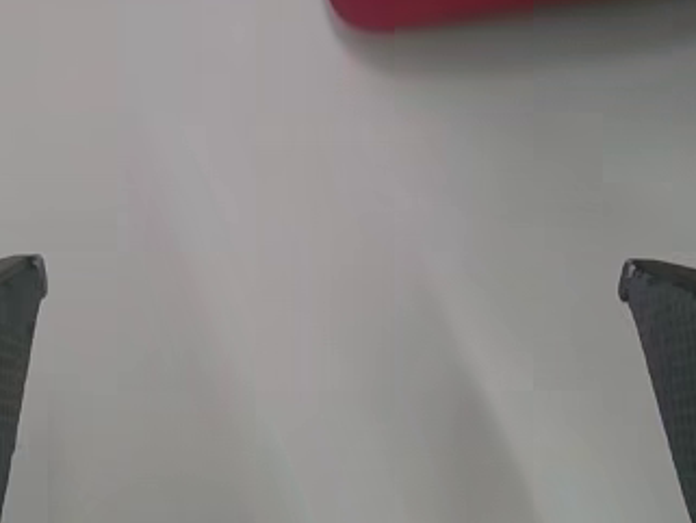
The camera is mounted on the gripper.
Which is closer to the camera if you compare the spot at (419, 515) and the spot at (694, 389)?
the spot at (694, 389)
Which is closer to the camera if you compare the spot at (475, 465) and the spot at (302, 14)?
the spot at (475, 465)
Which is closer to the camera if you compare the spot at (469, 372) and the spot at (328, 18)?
the spot at (469, 372)
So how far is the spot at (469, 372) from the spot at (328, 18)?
11.4 centimeters
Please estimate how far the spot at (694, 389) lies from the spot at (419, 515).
7.7 centimeters
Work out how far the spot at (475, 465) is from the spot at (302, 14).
13.7 centimeters
